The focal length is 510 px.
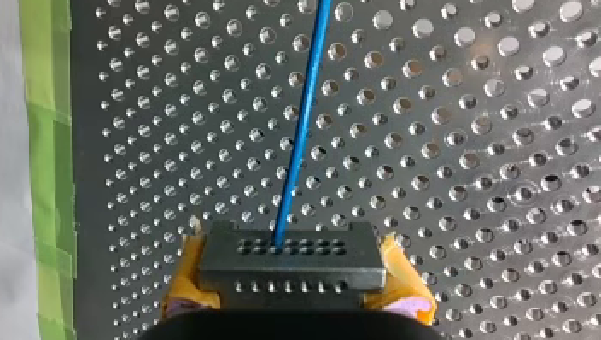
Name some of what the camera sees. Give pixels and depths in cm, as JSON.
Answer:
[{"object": "worktop", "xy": [519, 134], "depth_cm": 26.0}]

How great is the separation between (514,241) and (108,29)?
0.881 feet

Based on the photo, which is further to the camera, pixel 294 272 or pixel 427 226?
pixel 427 226

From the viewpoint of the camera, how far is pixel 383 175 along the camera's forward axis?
0.971 feet

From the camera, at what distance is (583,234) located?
0.885 feet

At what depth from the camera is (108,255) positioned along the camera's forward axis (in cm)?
40.6

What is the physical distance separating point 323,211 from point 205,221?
0.292 feet

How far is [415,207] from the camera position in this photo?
296 mm

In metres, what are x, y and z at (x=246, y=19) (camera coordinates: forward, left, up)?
(0.283, 0.030, 0.082)

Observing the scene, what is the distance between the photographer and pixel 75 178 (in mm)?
381

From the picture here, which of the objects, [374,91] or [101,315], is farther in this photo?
[101,315]

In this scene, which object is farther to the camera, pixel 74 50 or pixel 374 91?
pixel 74 50

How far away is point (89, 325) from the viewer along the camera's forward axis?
0.455m

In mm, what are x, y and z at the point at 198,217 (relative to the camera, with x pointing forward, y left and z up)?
(355, 71, -33)

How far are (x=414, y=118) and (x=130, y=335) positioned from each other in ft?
1.035

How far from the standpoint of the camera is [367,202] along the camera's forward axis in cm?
30.4

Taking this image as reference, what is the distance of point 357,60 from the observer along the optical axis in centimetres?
27.1

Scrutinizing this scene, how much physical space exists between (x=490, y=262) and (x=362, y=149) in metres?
0.096
